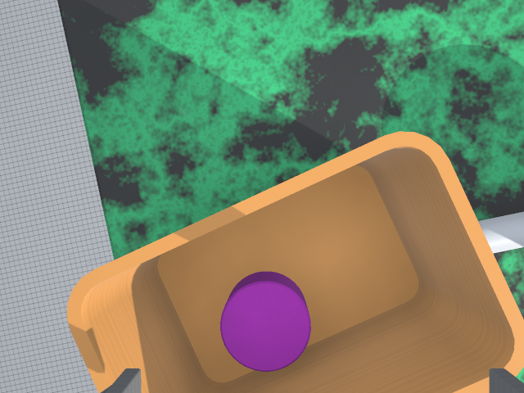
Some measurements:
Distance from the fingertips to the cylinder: 0.067 m.
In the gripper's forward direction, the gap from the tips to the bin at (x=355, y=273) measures 0.091 m.
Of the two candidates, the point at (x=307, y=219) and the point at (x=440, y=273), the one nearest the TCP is the point at (x=440, y=273).
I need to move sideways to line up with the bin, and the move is 0.029 m right.
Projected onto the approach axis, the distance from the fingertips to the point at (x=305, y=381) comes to 0.055 m.
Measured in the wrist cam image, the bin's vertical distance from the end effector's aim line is 0.015 m up.
